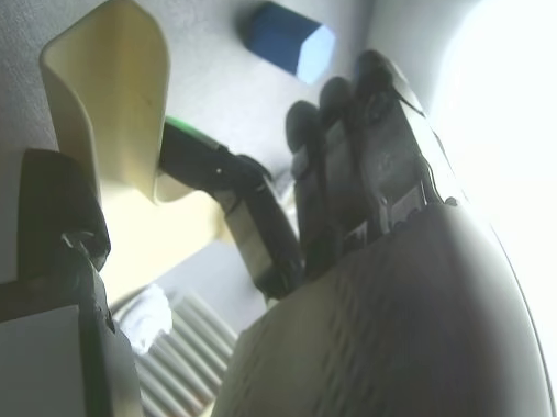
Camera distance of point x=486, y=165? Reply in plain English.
Point x=486, y=165 lies at roughly 30.5 centimetres from the camera.
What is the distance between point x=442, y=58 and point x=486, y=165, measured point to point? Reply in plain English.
Point x=442, y=58 and point x=486, y=165 are 10.3 centimetres apart.
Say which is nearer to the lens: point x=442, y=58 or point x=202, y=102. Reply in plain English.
Point x=442, y=58 and point x=202, y=102 differ in depth, and the closer of them is point x=202, y=102.
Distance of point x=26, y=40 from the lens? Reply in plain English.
From where the picture was taken, point x=26, y=40 is about 12.6 centimetres away.
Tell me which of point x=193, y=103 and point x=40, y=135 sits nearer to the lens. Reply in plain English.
Measured from the camera, the closer of point x=193, y=103 and point x=40, y=135 is point x=40, y=135.
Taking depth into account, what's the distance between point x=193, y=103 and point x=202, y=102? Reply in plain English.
The straight-line distance between point x=193, y=103 and point x=202, y=102 is 0.6 centimetres.
